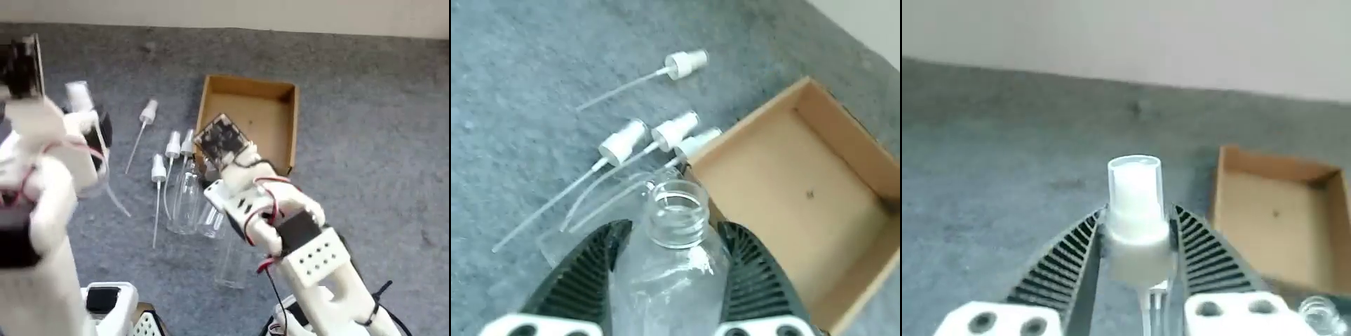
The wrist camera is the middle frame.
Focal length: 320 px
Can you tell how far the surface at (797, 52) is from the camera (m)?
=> 0.355 metres.
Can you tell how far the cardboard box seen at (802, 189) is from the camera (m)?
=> 0.287 metres.
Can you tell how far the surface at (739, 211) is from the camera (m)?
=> 0.268 metres.
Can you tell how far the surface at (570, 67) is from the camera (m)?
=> 0.293 metres.
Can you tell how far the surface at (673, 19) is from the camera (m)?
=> 0.339 metres.
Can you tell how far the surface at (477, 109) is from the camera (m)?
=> 0.262 metres.
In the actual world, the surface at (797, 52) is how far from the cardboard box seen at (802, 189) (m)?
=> 0.166 metres.
